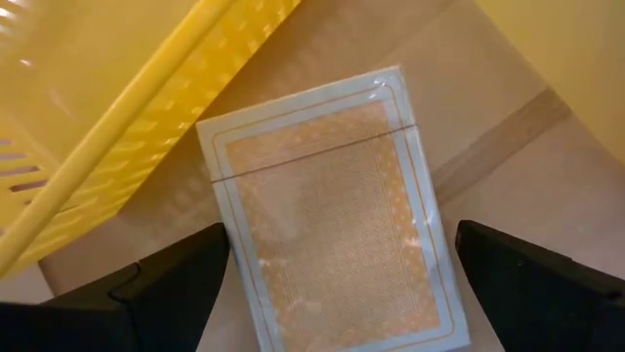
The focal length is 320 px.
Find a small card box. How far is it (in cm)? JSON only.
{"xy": [327, 215], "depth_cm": 9.9}
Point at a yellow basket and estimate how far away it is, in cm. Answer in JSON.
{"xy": [116, 108], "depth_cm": 6.1}
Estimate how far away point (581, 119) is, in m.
0.111
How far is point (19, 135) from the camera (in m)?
0.120
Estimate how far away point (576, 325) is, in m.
0.063
